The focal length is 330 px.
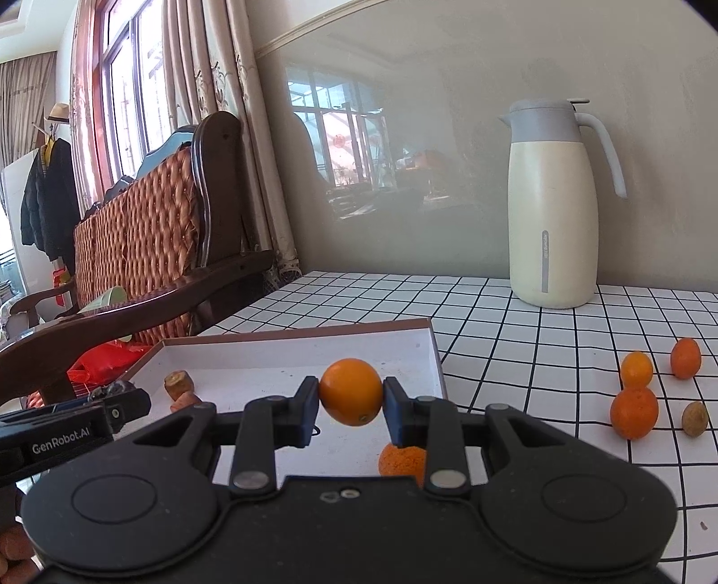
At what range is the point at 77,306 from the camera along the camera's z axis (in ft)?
4.894

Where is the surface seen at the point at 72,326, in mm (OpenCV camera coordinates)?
(-401, 31, 356)

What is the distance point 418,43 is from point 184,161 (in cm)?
53.0

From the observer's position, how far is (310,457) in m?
0.235

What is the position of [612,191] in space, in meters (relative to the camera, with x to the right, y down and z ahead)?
(0.394, -0.171, 0.371)

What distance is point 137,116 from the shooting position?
3.672 ft

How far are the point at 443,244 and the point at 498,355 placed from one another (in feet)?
0.984

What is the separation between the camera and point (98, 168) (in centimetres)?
138.2

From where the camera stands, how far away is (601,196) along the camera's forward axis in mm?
385

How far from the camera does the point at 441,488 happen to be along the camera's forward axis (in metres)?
0.054

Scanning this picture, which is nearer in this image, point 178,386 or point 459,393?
point 459,393

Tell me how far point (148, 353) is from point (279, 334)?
0.170 metres

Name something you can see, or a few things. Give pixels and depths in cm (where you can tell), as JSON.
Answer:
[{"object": "smooth orange", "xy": [351, 392], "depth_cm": 12.6}, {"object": "rough orange", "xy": [402, 461], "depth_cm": 18.1}, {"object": "checked tablecloth", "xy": [516, 324], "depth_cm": 36.6}, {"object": "cream thermos jug", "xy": [554, 207], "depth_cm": 33.2}, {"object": "tan nut-like fruit", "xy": [694, 419]}]

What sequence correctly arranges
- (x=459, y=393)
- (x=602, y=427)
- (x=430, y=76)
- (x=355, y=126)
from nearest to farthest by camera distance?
(x=602, y=427), (x=459, y=393), (x=430, y=76), (x=355, y=126)

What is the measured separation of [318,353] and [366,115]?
45.2 cm

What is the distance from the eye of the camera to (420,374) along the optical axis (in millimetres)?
309

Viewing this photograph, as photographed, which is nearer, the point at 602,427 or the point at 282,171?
the point at 602,427

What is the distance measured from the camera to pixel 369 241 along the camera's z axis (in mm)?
653
